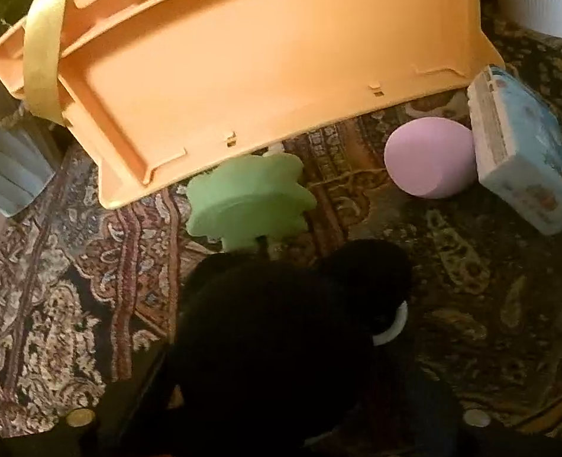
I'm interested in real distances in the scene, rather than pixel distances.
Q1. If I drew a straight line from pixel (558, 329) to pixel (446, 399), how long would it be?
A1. Somewhere around 7.6 centimetres.

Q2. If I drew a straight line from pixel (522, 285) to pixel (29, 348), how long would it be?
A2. Somewhere around 27.4 centimetres.

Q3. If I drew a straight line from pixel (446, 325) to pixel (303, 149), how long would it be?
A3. Somewhere around 12.9 centimetres.

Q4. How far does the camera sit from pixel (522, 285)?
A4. I'd estimate 12.6 centimetres.

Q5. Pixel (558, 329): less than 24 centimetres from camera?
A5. yes

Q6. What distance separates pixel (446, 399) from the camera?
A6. I'd estimate 7.7 centimetres.

